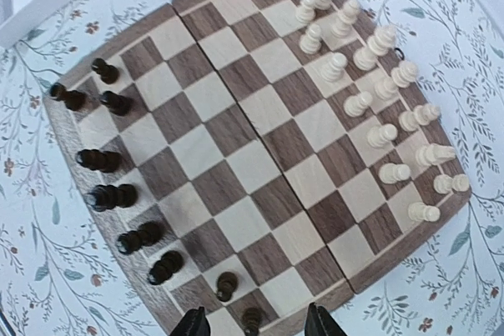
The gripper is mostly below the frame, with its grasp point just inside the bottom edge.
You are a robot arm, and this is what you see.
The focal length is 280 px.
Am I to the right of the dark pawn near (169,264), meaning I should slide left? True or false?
true
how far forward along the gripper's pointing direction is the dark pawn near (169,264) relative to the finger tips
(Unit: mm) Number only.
70
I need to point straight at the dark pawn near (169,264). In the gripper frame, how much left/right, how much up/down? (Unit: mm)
left by 54; down by 40
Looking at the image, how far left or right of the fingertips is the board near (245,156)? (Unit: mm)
left by 5
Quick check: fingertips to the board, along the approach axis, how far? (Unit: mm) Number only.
125
